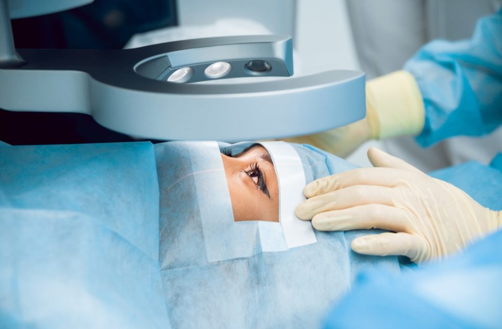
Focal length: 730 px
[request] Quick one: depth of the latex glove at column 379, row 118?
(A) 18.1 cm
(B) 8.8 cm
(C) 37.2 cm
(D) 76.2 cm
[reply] (D)
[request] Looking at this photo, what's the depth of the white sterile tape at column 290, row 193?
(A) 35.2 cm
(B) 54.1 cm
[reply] (B)
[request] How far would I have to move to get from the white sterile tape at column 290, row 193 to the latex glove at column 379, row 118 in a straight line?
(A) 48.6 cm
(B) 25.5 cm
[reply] (B)
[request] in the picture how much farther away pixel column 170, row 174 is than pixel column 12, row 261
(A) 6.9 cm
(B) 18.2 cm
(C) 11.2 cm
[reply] (C)
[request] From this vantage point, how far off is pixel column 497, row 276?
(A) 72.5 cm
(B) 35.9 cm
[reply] (B)
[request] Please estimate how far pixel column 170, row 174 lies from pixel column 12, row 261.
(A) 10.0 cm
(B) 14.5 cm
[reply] (B)
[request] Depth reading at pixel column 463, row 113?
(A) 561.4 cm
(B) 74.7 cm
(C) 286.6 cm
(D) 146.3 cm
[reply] (B)
